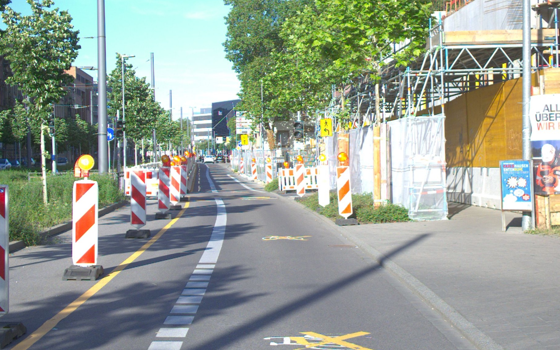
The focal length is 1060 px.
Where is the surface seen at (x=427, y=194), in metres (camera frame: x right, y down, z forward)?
(3.18, 0.42, 22.92)

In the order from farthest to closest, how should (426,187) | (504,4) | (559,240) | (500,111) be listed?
(504,4) → (500,111) → (426,187) → (559,240)

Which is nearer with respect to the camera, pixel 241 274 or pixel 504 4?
pixel 241 274

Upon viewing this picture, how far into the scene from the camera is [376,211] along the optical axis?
23.4m

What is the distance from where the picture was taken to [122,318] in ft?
32.1

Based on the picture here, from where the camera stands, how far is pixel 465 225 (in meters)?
20.5

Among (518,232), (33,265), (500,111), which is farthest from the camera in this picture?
(500,111)

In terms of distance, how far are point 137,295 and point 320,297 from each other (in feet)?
6.51

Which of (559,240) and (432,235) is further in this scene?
(432,235)

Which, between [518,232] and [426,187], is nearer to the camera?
[518,232]

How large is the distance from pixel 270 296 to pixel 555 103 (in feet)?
28.5

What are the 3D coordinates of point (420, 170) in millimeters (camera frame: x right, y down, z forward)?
(3048, -103, 22953)

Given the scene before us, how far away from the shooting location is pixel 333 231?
2147 cm

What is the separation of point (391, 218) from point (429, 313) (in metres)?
12.9

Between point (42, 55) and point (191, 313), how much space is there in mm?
18592

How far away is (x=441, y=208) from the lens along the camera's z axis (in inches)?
906

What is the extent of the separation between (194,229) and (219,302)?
10.8 metres

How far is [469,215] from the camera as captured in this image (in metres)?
23.4

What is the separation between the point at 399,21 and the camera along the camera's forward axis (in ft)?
79.7

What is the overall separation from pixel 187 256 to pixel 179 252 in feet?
1.98

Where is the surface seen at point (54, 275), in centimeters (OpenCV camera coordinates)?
(-281, 124, 1319)

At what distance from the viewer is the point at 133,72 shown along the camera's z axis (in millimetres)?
51418

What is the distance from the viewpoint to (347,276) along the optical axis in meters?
13.4
